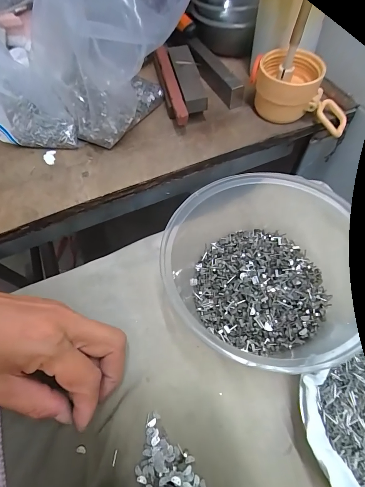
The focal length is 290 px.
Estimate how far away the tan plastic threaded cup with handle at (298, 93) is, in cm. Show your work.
Edges: (255, 109), (341, 109)
Actual size ~ 9.0 cm
Size in pixels = 341 - 255 = 86 px
Depth = focal length * actual size / size in pixels = 290 * 9.0 / 86 = 30.3 cm
